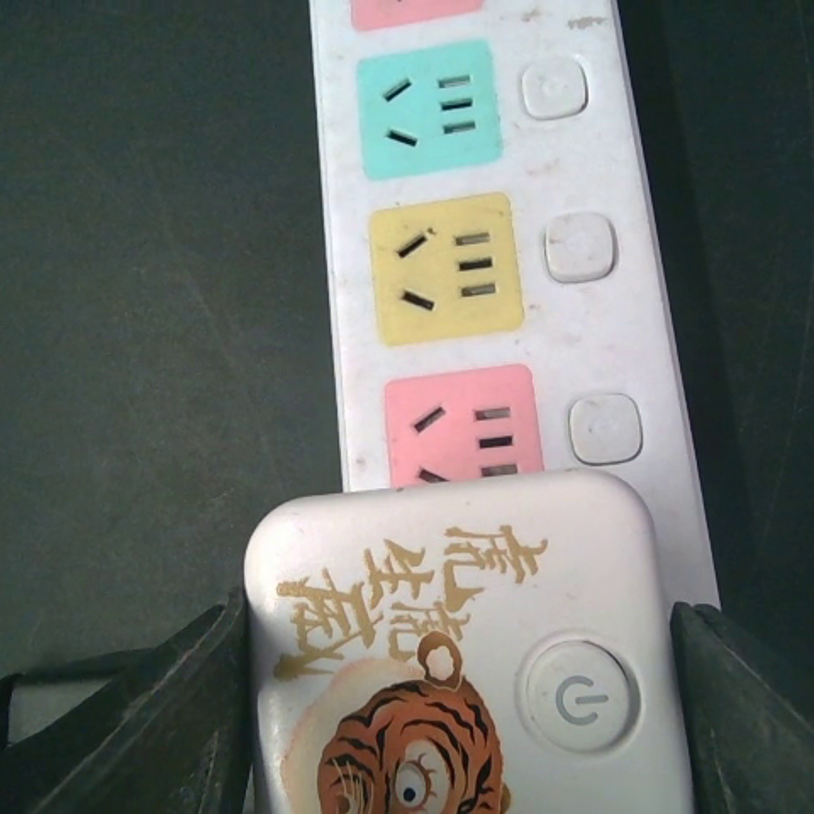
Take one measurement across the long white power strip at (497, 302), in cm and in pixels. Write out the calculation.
Real size ≈ 7.6 cm
Edge pixels: (333, 315), (663, 290)
Apparent size = √((663 − 333)² + (315 − 290)²) = 331 px
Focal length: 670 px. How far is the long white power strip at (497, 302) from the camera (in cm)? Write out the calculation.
Depth = focal length × real size / apparent size = 670 × 7.6 / 331 = 15.4 cm
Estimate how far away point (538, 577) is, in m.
0.09
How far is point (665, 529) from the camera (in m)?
0.14
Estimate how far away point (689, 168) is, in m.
0.18
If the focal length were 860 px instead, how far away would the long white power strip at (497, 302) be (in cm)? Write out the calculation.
Depth = focal length × real size / apparent size = 860 × 7.6 / 331 = 19.7 cm
